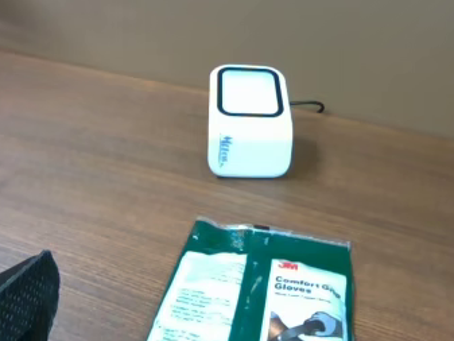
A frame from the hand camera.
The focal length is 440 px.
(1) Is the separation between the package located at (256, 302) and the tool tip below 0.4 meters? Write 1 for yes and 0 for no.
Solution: 1
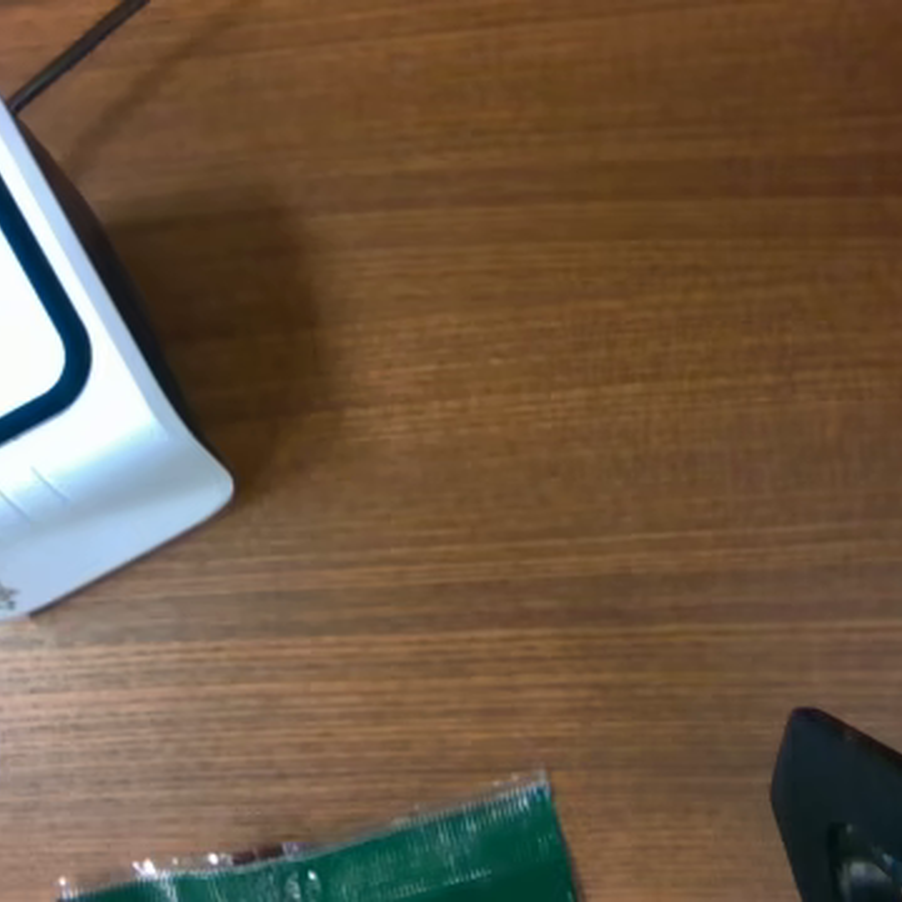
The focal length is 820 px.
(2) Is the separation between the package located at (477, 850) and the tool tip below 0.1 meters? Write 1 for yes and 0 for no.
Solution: 0
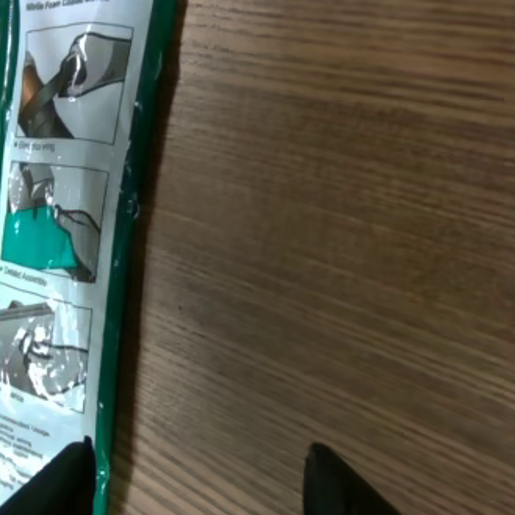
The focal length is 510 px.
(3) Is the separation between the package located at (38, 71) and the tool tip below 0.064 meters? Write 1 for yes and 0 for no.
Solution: 0
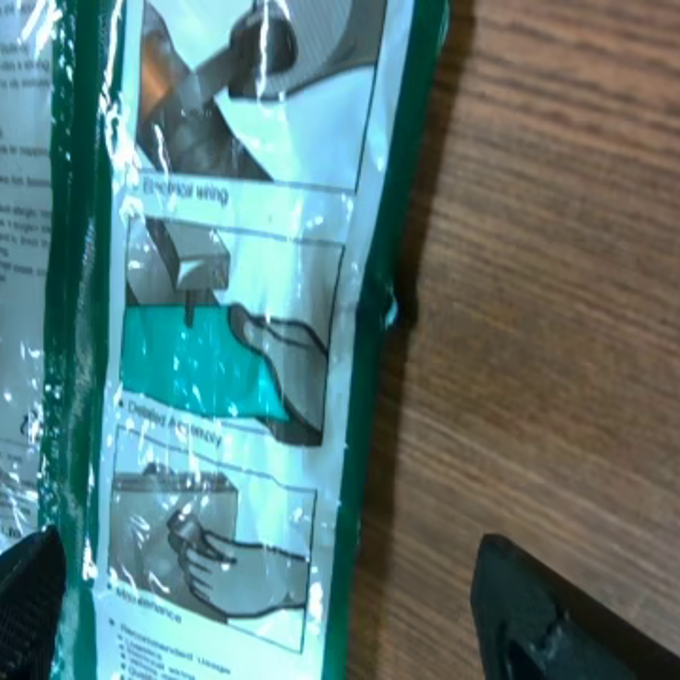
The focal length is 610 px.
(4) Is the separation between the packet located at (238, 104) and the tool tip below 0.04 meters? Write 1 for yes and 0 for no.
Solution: 0
